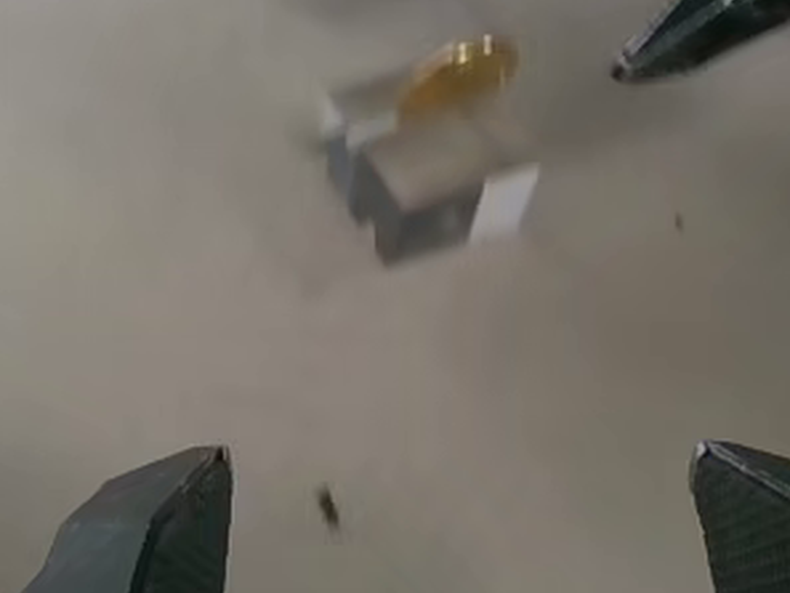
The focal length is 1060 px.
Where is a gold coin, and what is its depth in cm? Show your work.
Pixel: (469, 70)
Endpoints: (403, 92), (517, 54)
Span in pixels = sqrt((517 - 403)^2 + (92 - 54)^2) = 120 px
Actual span: about 2.4 cm
Distance from the camera = focal length * actual span / span in pixels = 1060 * 2.4 / 120 = 21.2 cm
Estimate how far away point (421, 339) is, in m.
0.20
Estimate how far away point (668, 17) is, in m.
0.20
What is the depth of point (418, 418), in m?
0.19
